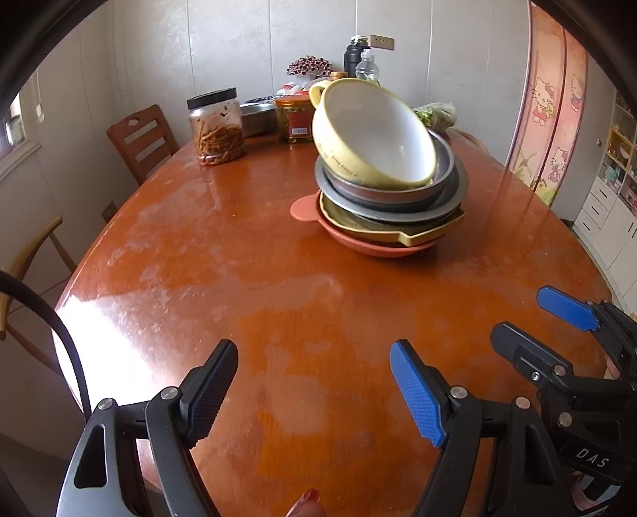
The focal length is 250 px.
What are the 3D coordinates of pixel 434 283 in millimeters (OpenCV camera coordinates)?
(104, 5, 198)

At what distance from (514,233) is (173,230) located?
0.449 m

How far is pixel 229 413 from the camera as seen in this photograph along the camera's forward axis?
0.430 ft

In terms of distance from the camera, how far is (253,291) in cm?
19.6

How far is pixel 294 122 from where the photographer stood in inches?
16.10

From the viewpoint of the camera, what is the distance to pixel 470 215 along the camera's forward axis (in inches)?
10.76

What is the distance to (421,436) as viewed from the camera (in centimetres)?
11.7

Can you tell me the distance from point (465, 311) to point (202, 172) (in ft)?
1.432

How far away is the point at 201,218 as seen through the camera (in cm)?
27.1

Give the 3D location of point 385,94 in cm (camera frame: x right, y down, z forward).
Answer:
(6.5, -17.4, 17.6)

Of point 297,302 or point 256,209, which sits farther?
point 256,209

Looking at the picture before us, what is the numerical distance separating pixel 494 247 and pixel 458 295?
11.0cm

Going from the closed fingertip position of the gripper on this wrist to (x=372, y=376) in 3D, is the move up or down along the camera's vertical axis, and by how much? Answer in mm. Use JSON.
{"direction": "down", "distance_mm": 30}

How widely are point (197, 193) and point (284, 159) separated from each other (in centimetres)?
15.9

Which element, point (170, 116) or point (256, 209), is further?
point (170, 116)

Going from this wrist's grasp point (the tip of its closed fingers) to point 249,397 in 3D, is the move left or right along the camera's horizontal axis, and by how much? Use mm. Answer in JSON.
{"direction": "left", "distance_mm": 43}

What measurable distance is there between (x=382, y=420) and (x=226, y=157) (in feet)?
1.471

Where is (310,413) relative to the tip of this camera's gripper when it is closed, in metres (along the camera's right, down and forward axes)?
(-0.003, 0.048, 0.002)

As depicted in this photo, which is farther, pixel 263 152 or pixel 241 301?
pixel 263 152

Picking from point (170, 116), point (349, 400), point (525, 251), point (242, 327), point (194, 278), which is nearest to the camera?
point (349, 400)

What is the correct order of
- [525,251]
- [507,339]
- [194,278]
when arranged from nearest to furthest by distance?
[507,339] < [194,278] < [525,251]

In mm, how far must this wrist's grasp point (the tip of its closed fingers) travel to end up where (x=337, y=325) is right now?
46

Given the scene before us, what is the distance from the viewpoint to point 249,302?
0.619ft

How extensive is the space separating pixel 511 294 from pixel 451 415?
19.4 cm

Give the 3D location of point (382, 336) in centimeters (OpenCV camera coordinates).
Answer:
(4.7, 4.2, 16.7)

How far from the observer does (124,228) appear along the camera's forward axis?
0.903 feet

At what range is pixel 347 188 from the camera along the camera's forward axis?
7.06 inches
